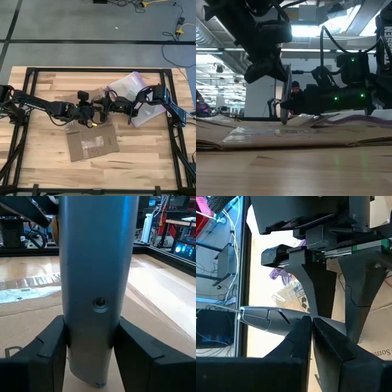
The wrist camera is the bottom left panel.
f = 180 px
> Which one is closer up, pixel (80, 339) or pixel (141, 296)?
pixel (80, 339)
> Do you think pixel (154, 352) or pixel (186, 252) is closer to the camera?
pixel (154, 352)
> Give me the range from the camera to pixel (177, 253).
~323.9 cm
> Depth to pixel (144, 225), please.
~344.5 cm
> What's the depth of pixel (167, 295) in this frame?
~29.0 cm
